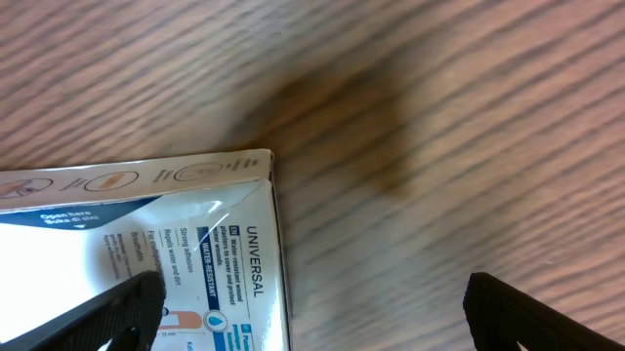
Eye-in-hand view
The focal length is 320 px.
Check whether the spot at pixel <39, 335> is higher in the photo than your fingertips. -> nope
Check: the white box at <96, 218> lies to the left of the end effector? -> yep
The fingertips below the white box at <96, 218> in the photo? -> yep
